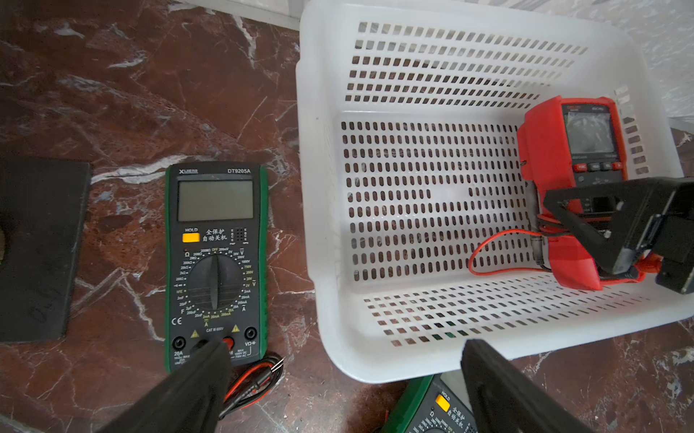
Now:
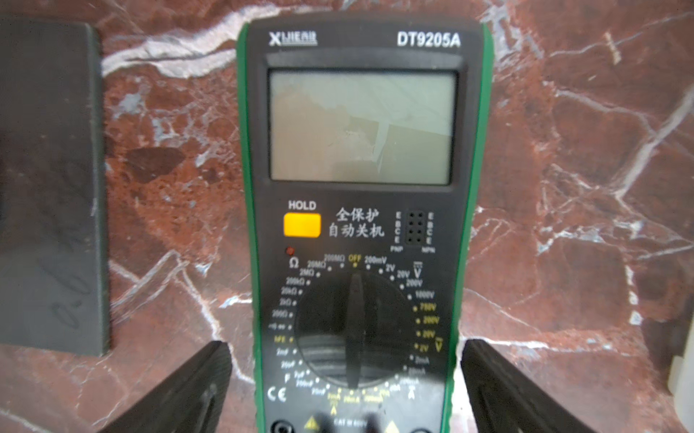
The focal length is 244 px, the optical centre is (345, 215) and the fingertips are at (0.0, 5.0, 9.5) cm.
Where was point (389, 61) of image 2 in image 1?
[225, 177]
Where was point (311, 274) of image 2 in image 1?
[195, 258]
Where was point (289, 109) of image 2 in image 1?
[186, 194]
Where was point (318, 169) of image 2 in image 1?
[198, 215]
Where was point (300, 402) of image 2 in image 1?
[189, 323]
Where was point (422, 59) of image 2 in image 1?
[237, 176]
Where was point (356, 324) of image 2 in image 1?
[216, 278]
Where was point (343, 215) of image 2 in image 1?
[209, 232]
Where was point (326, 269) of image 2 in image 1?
[202, 255]
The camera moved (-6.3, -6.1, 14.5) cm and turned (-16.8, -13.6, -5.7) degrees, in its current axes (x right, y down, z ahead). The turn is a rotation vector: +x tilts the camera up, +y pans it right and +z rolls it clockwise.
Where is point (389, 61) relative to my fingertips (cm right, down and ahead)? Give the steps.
In image 1: (225, 177)
Lens distortion: small
Corrected for the turn = (225, 177) rotated by (16.8, 13.6, 5.7) degrees = (291, 95)
Parallax in x = 291 − 389 = -98 px
Pixels from centre = 291 − 345 = -54 px
Depth = (focal length × move right − pixels from centre × move ahead) ÷ parallax = (244 × (-6.3) − (-54) × 14.5) ÷ (-98) = (-1537.2 − (-783)) ÷ (-98) = -754.2 ÷ (-98) = 7.7 cm
Right of the camera ≈ 1.4 cm
Down from the camera ≈ -4.6 cm
Offset = (right, down, depth) − fingertips = (1.4, -4.6, 7.7) − (0.0, 5.0, 9.5) = (1.4, -9.6, -1.8) cm
Between the fingers? no
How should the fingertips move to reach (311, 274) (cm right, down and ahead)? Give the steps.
In image 1: (195, 258)
Lens distortion: small
Corrected for the turn = (195, 258) rotated by (16.8, 13.6, 5.7) degrees = (266, 174)
Parallax in y = 174 − 274 = -100 px
Pixels from centre = 174 − 215 = -41 px
Depth = (focal length × move down − pixels from centre × move ahead) ÷ parallax = (244 × (-6.1) − (-41) × 14.5) ÷ (-100) = (-1488.4 − (-594.5)) ÷ (-100) = -893.9 ÷ (-100) = 8.9 cm
Right of the camera ≈ -1.2 cm
Down from the camera ≈ 2.0 cm
Offset = (right, down, depth) − fingertips = (-1.2, 2.0, 8.9) − (0.0, 5.0, 9.5) = (-1.2, -3.0, -0.6) cm
Between the fingers? no
